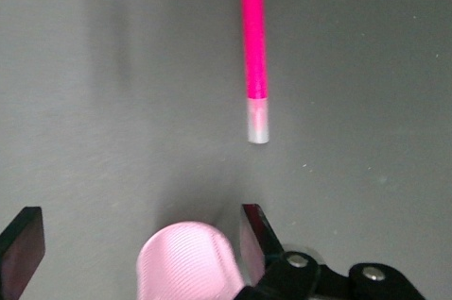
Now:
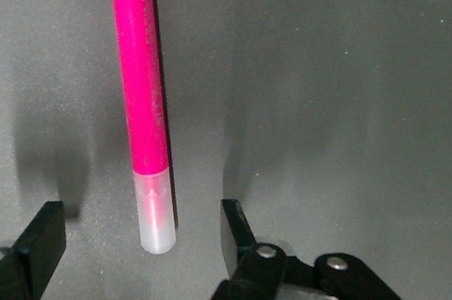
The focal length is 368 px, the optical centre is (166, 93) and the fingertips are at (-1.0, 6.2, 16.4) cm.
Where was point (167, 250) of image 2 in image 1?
[266, 141]
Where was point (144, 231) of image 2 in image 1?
[251, 131]
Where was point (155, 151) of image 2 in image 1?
[262, 85]
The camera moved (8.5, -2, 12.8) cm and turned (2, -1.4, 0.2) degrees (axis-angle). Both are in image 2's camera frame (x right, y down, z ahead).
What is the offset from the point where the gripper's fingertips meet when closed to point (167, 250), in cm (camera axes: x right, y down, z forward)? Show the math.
Match in image 1: (266, 141)
Lens distortion: small
Corrected for the turn = (266, 141) rotated by (-2, 1.4, -0.2) degrees = (276, 154)
Parallax in x = 276 - 167 = 109 px
Pixels from centre = 276 - 166 = 110 px
Depth = (focal length * move right - pixels from centre * move ahead) / parallax = (368 * 8.5 - 110 * 12.8) / 109 = (3128 - 1408) / 109 = 1720 / 109 = 15.8 cm
Right of the camera = (x - centre x) * depth / focal length = (167 - 166) * 15.8 / 368 = 0.0 cm
Down from the camera = (y - centre y) * depth / focal length = (250 - 93) * 15.8 / 368 = 6.7 cm
From the fingertips = (right, down, depth) - fingertips = (0.0, 6.7, 15.8) - (-1.0, 6.2, 16.4) = (1.0, 0.5, -0.6) cm
Between the fingers? yes
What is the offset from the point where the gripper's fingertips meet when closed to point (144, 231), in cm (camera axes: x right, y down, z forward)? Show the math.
Match in image 1: (251, 131)
Lens distortion: small
Corrected for the turn = (251, 131) rotated by (-2, 1.4, -0.2) degrees = (261, 144)
Parallax in x = 261 - 144 = 117 px
Pixels from centre = 261 - 166 = 95 px
Depth = (focal length * move right - pixels from centre * move ahead) / parallax = (368 * 8.5 - 95 * 12.8) / 117 = (3128 - 1216) / 117 = 1912 / 117 = 16.3 cm
Right of the camera = (x - centre x) * depth / focal length = (144 - 166) * 16.3 / 368 = -1.0 cm
Down from the camera = (y - centre y) * depth / focal length = (231 - 93) * 16.3 / 368 = 6.1 cm
From the fingertips = (right, down, depth) - fingertips = (-1.0, 6.1, 16.3) - (-1.0, 6.2, 16.4) = (0.0, -0.1, -0.1) cm
Between the fingers? yes
